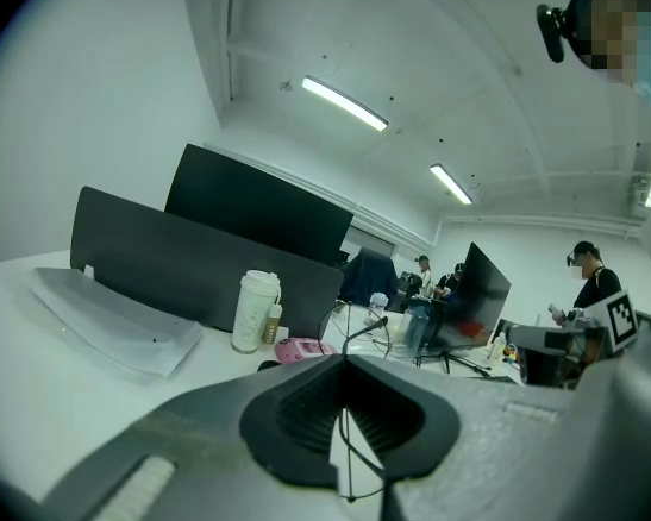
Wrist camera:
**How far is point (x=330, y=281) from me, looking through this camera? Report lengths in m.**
Roughly 0.489 m

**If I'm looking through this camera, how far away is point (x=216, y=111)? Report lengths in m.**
Roughly 2.039 m

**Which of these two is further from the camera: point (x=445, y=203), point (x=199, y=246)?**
Point (x=445, y=203)

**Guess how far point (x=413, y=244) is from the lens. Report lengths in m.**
Roughly 3.519 m

